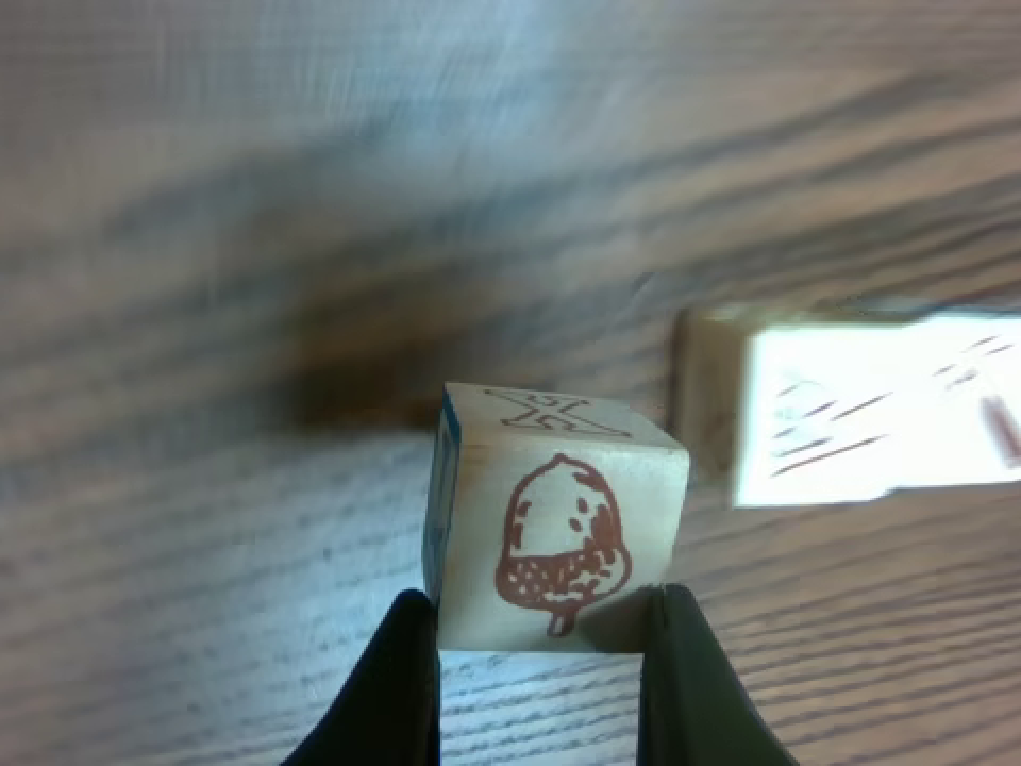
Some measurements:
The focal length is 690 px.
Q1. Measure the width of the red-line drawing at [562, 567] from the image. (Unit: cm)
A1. approximately 2 cm

